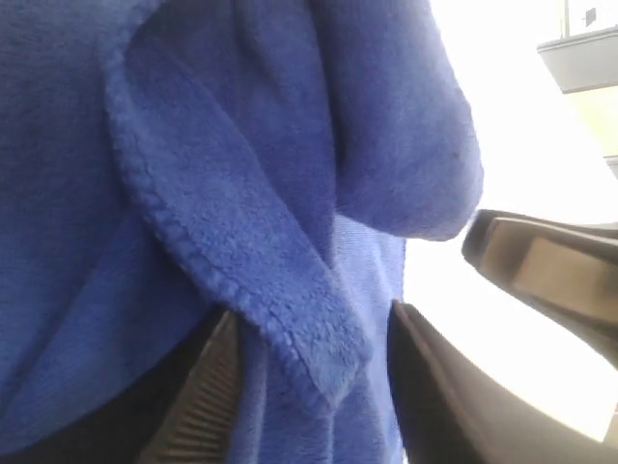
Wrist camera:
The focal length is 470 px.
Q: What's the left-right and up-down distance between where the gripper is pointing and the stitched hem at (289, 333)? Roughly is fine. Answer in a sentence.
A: Aiming the tool tip at the stitched hem at (289, 333) without moving forward requires 6 millimetres left and 2 millimetres up.
